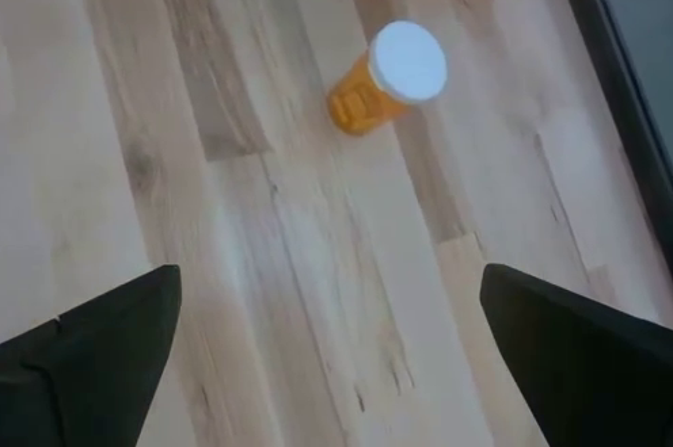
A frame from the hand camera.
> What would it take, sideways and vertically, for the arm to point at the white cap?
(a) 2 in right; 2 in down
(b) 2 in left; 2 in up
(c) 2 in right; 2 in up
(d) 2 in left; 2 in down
c
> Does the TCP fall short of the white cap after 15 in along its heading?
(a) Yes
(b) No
b
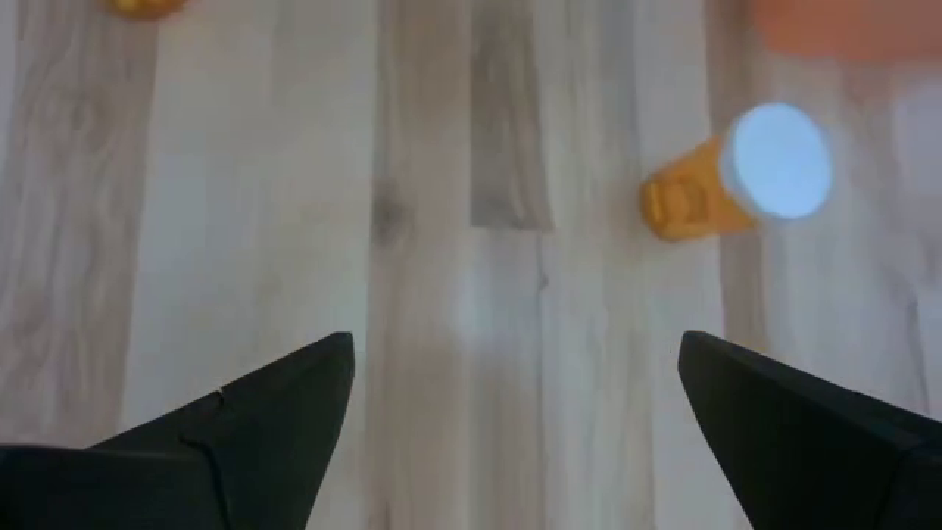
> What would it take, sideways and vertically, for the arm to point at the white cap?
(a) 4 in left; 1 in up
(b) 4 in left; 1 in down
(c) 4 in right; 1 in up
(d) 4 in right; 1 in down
c
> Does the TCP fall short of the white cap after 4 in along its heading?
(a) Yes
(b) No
b
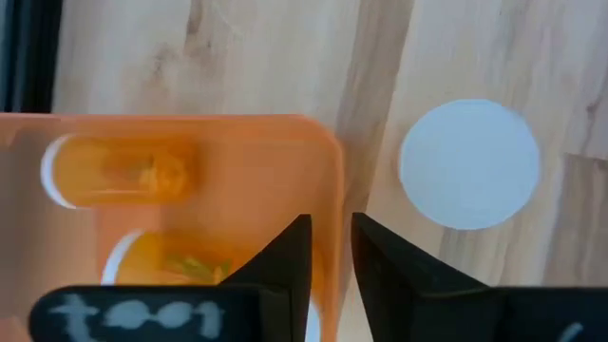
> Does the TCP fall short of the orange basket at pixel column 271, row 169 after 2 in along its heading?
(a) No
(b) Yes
b
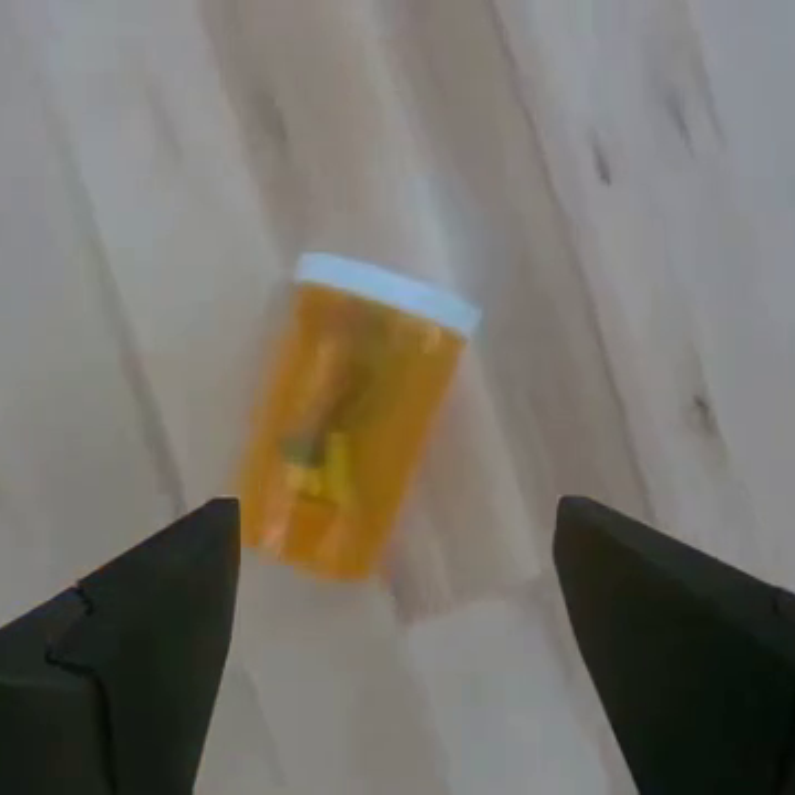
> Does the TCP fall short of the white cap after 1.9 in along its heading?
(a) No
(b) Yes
b
